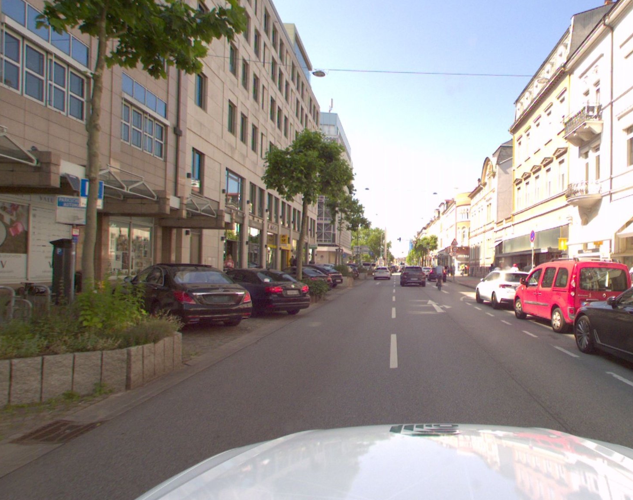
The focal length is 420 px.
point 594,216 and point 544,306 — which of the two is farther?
point 594,216

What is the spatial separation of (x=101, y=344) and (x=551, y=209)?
28758 mm

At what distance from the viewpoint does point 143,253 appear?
24.2m

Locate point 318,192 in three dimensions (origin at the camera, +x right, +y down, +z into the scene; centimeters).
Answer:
(25, -228, 1753)

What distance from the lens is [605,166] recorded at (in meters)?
19.5

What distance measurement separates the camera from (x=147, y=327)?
21.6ft

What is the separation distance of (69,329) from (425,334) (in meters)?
6.09

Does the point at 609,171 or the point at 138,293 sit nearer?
the point at 138,293

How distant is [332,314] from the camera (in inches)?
537

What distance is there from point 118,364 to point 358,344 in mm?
3964

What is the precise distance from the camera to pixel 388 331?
31.9 ft

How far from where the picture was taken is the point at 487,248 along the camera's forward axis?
48.8m

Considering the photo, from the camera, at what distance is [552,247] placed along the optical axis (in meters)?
26.2

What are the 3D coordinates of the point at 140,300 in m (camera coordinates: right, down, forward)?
(-2.66, 0.81, 7.53)

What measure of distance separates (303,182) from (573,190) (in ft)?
49.1

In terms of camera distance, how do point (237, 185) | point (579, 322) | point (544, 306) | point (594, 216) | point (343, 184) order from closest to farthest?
1. point (579, 322)
2. point (544, 306)
3. point (343, 184)
4. point (594, 216)
5. point (237, 185)

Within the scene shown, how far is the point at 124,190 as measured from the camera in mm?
16497

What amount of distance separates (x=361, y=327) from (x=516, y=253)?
26.6m

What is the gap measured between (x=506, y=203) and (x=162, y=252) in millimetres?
35090

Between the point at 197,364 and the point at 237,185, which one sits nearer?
the point at 197,364

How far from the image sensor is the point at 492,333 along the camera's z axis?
8767 millimetres

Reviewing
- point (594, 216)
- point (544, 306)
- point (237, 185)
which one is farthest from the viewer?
point (237, 185)

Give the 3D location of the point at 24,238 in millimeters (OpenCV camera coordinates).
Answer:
(-9410, -319, 16976)
